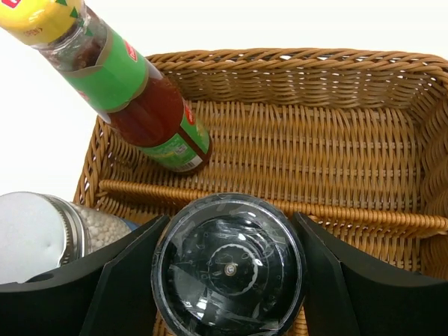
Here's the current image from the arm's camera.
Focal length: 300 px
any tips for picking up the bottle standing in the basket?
Grip it firmly around the body and lift it straight up, since it looks like glass and could break if dropped.
how far away is the bead jar at (45, 235) from the camera in this shot
Give it in meters. Leave out the unit.
0.125
What is the separation between the fingertips and the sauce bottle at (134, 93), in meters? Leave out the unit.
0.087
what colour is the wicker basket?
Brown
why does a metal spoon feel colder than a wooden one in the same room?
Metal conducts heat away from your hand faster than wood does.
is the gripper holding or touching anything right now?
It seems to have the round, clear-topped dark object at the bottom centre between its black fingers.
